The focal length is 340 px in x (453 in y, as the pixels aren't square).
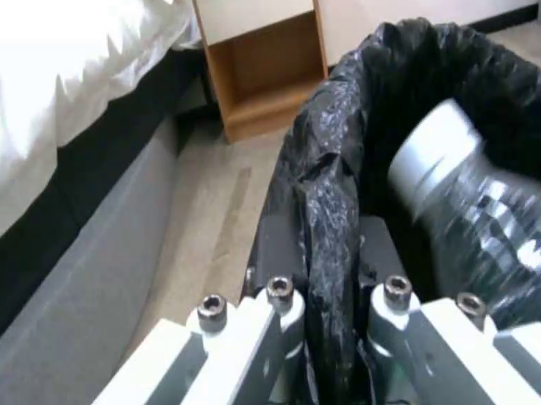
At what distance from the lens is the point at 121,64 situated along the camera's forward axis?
2.355 feet

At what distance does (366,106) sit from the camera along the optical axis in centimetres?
14.2

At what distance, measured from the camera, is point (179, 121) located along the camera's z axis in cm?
162.9

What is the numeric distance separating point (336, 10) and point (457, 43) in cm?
134.2

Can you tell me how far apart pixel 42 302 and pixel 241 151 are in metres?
0.792

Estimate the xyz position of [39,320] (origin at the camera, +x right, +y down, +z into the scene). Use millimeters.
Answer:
(-326, 126, 490)

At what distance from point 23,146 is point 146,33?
0.483 metres

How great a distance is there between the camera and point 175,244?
909 mm

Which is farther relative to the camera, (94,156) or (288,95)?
(288,95)

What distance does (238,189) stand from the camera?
1.024 meters

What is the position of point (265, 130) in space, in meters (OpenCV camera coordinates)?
(-0.017, -0.200, 1.271)

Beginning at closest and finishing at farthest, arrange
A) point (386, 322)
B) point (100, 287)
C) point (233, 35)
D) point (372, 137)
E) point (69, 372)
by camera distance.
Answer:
point (386, 322), point (372, 137), point (69, 372), point (100, 287), point (233, 35)

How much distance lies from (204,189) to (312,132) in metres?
0.991

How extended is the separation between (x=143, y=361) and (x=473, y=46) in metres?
0.179

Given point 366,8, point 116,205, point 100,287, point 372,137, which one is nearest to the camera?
point 372,137

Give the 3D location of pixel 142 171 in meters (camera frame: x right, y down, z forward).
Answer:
(-0.302, -0.054, 0.816)

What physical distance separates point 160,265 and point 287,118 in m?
0.619

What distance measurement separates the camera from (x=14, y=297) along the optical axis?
487mm

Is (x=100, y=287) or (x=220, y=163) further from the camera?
(x=220, y=163)

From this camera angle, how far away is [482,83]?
16.8 cm

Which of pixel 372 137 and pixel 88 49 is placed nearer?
pixel 372 137

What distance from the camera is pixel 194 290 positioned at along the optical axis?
748mm

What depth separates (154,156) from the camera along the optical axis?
91.0 cm
